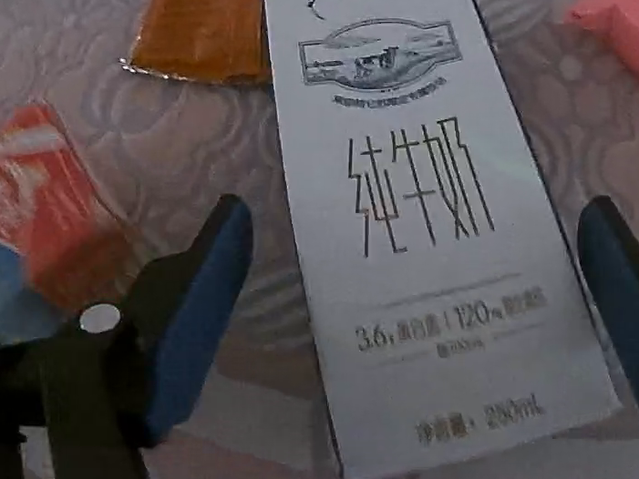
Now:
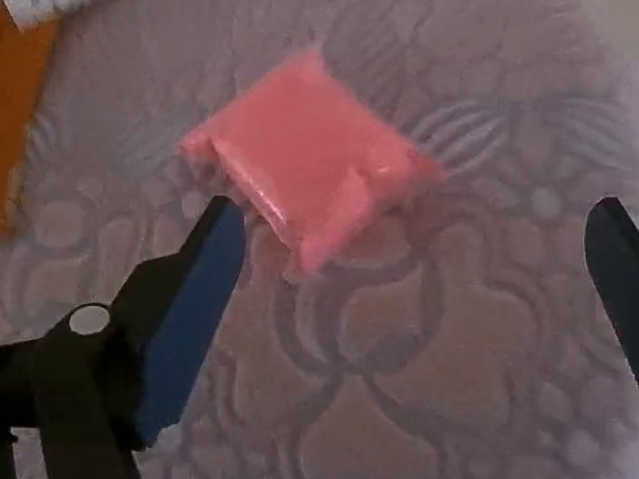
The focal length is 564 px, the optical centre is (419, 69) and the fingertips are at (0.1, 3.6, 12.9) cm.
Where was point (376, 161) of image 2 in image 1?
out of view
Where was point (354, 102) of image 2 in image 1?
out of view
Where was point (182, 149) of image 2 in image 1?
[573, 17]
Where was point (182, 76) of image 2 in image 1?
out of view
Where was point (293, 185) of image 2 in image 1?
out of view
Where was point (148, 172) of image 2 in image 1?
[517, 37]
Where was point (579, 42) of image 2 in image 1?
out of view
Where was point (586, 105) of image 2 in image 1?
out of view
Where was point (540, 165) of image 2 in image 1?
out of view
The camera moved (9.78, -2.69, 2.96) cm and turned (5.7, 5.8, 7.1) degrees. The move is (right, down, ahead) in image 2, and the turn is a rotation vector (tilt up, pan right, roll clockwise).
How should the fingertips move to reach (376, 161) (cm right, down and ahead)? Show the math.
Match in image 1: out of view, so can't triangulate
Depth: about 13.7 cm
Right of the camera = (x - centre x) * depth / focal length = (376 - 419) * 13.7 / 564 = -1.0 cm
Down from the camera = (y - centre y) * depth / focal length = (161 - 69) * 13.7 / 564 = 2.2 cm
From the fingertips = (right, down, depth) - fingertips = (-1.0, 2.2, 13.7) - (0.1, 3.6, 12.9) = (-1.1, -1.4, 0.8) cm
Is that point where the fingertips would close? maybe
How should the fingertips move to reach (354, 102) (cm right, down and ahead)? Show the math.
Match in image 1: out of view, so can't triangulate
Depth: about 15.5 cm
Right of the camera = (x - centre x) * depth / focal length = (354 - 419) * 15.5 / 564 = -1.8 cm
Down from the camera = (y - centre y) * depth / focal length = (102 - 69) * 15.5 / 564 = 0.9 cm
From the fingertips = (right, down, depth) - fingertips = (-1.8, 0.9, 15.5) - (0.1, 3.6, 12.9) = (-1.9, -2.7, 2.6) cm
Is that point where the fingertips would close? no
